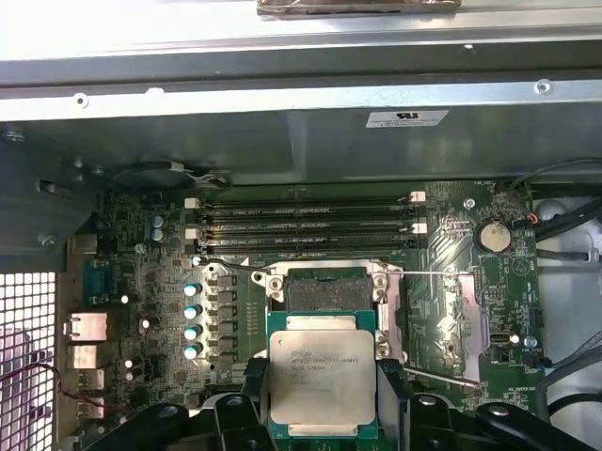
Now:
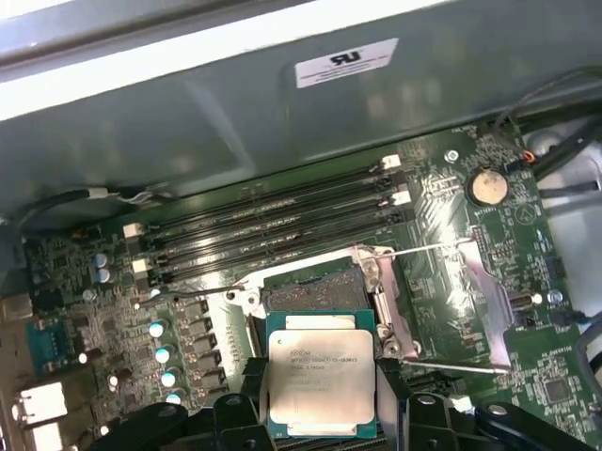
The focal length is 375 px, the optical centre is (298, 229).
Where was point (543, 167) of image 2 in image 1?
[544, 231]
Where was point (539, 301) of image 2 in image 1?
[516, 341]
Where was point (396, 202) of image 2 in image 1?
[414, 231]
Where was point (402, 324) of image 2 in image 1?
[396, 334]
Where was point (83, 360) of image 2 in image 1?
[124, 301]
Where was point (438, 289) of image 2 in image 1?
[433, 312]
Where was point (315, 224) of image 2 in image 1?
[342, 233]
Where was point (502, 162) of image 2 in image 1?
[511, 218]
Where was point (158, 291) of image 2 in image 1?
[199, 259]
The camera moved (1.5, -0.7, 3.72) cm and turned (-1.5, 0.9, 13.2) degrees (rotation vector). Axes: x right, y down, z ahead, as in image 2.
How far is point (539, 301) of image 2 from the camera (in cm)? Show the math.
Same point in image 1: (516, 341)
Lens distortion: small
Without the rotation = (516, 341) rotated by (1.5, -0.9, -13.2) degrees = (525, 278)
Disparity in y = 278 - 301 = -23 px
Pixels from centre = 278 - 229 = 49 px
Depth = (focal length * move down - pixels from centre * move ahead) / disparity = (375 * (-0.7) - 49 * 3.72) / (-23) = (-262.5 - 182.28) / (-23) = -444.78 / (-23) = 19.3 cm
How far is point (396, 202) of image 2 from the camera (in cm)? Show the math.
Same point in image 1: (414, 231)
Lens distortion: small
Without the rotation = (414, 231) rotated by (1.5, -0.9, -13.2) degrees = (404, 196)
Disparity in x = 404 - 396 = 8 px, too small to triangulate
Depth by eye ≈ 20.3 cm
